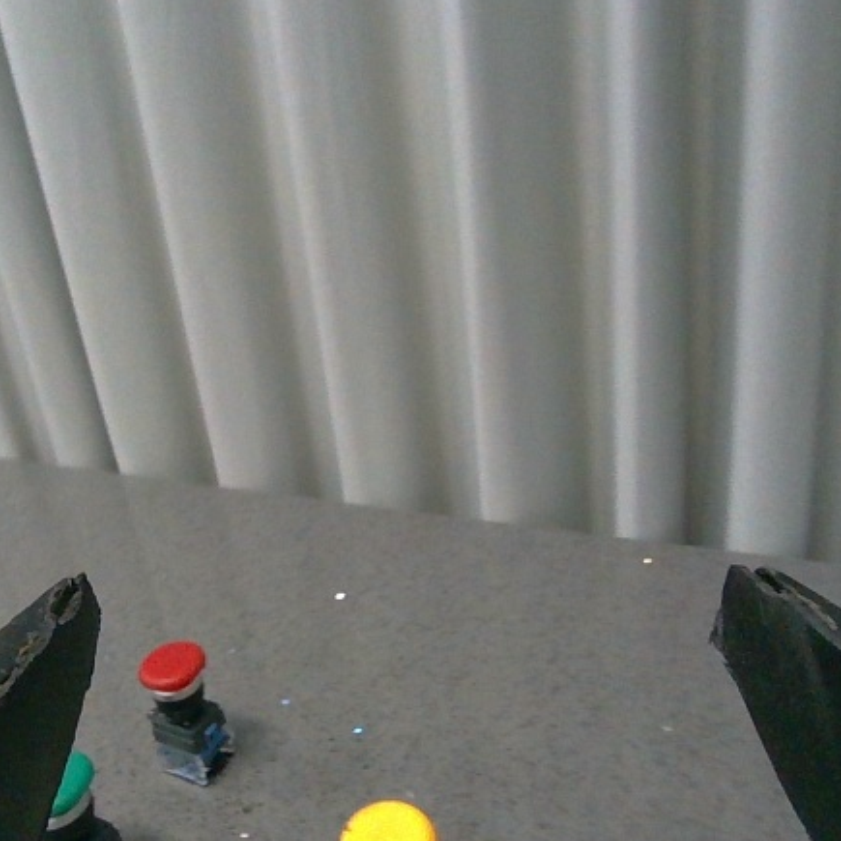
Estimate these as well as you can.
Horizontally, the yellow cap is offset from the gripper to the right.
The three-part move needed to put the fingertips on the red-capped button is 9.1 cm left, 26.0 cm down and 22.5 cm forward.
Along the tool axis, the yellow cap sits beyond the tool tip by 10.5 cm.
